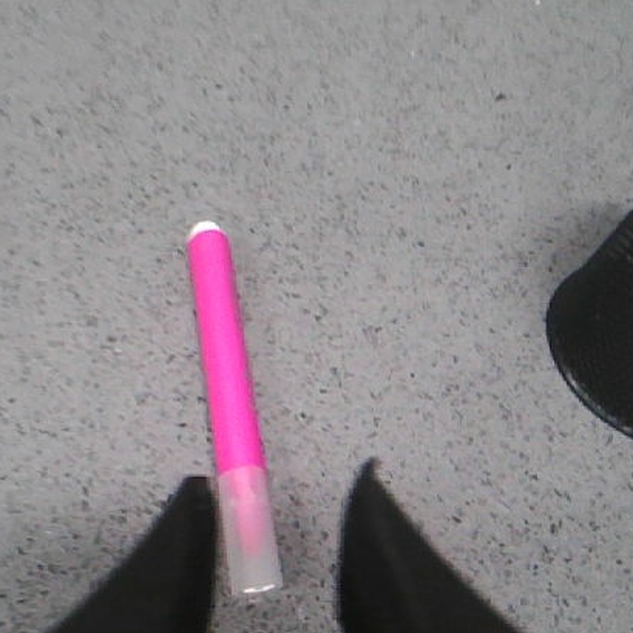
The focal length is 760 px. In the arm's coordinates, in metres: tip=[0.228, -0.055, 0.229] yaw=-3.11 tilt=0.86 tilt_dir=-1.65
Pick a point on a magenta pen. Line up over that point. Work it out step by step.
Magenta pen: at (226, 385)
Going straight down, the gripper lands at: (209, 626)
Error right in the image ≈ -0.001 m
Error up in the image ≈ 0.073 m
Image right, in the arm's axes = (cos(yaw), sin(yaw)) = (cos(-3.11), sin(-3.11)) = (-1.000, -0.032)
Image up, in the arm's axes = (-sin(yaw), cos(yaw)) = (0.032, -1.000)
Move = error right * image right + error up * image up = -0.001 * (-1.000, -0.032) + 0.073 * (0.032, -1.000) = (0.003, -0.073) m
Goal = tip + move = (0.228, -0.055) + (0.003, -0.073) = (0.231, -0.128) m
Distance to move = sqrt(0.003^2 + (-0.073)^2) = 0.073 m
Already lined up (within 0.02 m)? 0.073 >= 0.02, so no
